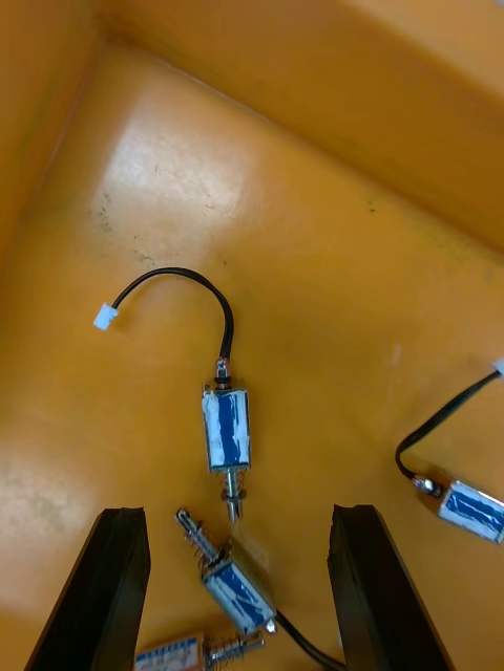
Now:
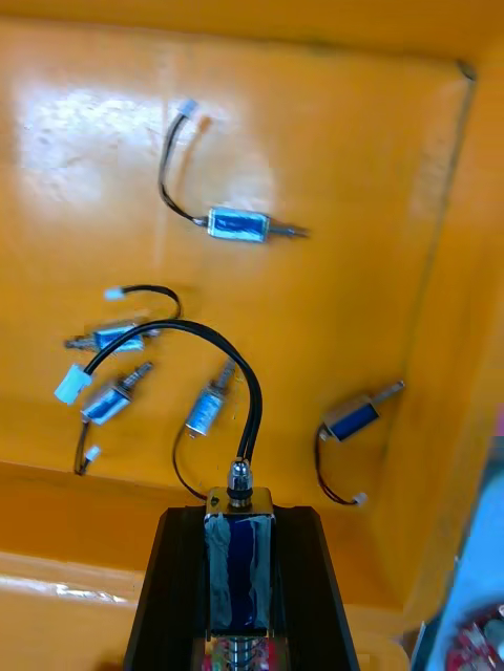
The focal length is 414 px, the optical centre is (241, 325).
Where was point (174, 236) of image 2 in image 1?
[367, 479]
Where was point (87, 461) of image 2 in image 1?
out of view
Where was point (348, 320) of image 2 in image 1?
out of view
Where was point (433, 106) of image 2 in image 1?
out of view
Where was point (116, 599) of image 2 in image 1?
out of view
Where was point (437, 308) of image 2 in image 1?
out of view
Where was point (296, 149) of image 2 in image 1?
out of view
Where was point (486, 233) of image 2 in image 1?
out of view
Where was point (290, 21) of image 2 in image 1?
out of view
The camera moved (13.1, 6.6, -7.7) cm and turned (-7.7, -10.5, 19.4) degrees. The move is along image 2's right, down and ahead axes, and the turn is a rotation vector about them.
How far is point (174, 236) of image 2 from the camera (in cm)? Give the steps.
In image 1: (367, 479)
Lens distortion: small
Corrected for the turn = (367, 479) rotated by (7.7, 10.5, -19.4) degrees = (487, 364)
Parallax in x = 487 - 174 = 313 px
Pixels from centre = 487 - 241 = 246 px
Depth = (focal length * move right - pixels from centre * move ahead) / parallax = (414 * 13.1 - 246 * (-7.7)) / 313 = (5423.4 - (-1894.2)) / 313 = 7317.6 / 313 = 23.4 cm
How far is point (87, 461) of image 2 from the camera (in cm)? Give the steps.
In image 1: out of view, so can't triangulate
Estimated depth ~ 27.7 cm
